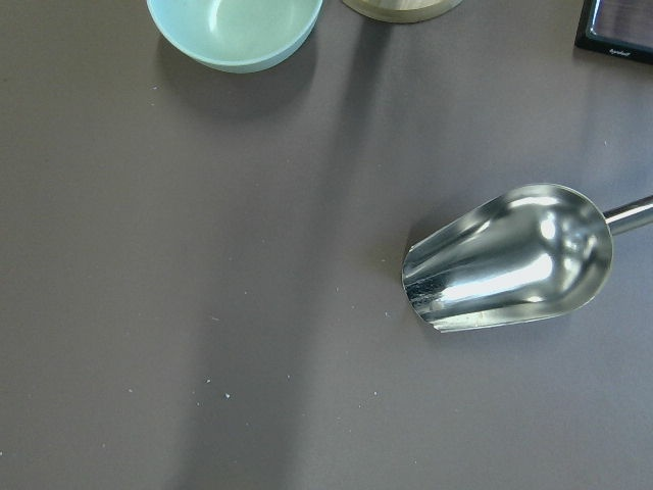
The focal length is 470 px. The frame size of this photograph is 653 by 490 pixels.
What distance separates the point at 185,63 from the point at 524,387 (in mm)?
381

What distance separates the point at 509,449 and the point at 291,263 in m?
0.223

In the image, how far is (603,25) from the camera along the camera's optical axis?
372 mm

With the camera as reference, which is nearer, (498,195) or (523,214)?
(523,214)

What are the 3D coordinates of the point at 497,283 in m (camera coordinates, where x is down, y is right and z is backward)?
(0.030, 0.127, -0.353)

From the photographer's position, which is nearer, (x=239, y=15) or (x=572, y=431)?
(x=572, y=431)

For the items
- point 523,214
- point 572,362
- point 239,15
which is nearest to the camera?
point 523,214

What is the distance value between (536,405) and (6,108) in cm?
50.0

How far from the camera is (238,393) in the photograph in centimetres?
37.7

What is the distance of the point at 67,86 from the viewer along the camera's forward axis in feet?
1.313

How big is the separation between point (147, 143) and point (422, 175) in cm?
23.0

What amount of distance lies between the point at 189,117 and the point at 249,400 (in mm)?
237

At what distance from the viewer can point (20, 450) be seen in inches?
14.98

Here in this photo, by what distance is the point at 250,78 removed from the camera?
394mm

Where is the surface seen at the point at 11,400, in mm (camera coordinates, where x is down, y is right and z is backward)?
(128, -258, -383)

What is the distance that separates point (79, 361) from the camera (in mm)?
383

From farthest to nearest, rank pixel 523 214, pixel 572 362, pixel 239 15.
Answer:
pixel 239 15, pixel 572 362, pixel 523 214

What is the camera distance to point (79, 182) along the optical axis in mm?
394

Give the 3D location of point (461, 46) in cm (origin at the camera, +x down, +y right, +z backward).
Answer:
(-16.3, 11.0, -38.9)

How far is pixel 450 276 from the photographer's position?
14.12 inches

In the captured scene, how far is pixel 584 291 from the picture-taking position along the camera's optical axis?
336 mm

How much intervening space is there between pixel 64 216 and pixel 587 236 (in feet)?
1.341
